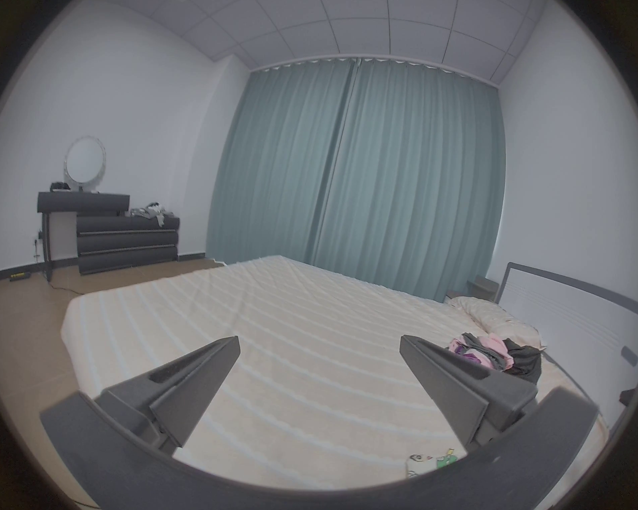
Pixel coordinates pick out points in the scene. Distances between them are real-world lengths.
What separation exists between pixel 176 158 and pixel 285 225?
1771 millimetres

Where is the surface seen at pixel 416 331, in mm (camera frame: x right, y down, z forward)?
(439, 341, 677)

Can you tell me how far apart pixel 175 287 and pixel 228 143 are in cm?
220.5

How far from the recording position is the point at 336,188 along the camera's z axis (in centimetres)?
158.4

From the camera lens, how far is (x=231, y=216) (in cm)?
197.8

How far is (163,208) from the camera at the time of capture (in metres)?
1.672

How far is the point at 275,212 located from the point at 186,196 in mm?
1162

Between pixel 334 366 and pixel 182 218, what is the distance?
2.284 meters

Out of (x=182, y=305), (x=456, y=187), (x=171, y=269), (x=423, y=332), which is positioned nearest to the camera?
(x=182, y=305)

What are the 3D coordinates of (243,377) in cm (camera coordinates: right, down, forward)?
(-16.9, 27.5, 31.8)

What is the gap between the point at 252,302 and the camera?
26.07 inches

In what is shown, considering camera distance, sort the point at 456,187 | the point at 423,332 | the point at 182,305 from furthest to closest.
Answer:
1. the point at 456,187
2. the point at 423,332
3. the point at 182,305

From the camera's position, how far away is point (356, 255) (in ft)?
5.239

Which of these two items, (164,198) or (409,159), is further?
(164,198)

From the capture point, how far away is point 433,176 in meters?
1.316

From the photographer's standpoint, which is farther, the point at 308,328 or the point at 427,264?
the point at 427,264

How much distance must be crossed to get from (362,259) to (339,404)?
1361 millimetres

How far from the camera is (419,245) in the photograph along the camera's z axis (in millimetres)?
1418

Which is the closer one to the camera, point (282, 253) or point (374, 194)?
point (374, 194)

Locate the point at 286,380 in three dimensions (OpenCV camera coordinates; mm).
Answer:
(-76, 292, 344)

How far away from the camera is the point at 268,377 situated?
0.341 m

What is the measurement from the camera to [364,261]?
5.184ft

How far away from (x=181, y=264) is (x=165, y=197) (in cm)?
91.5
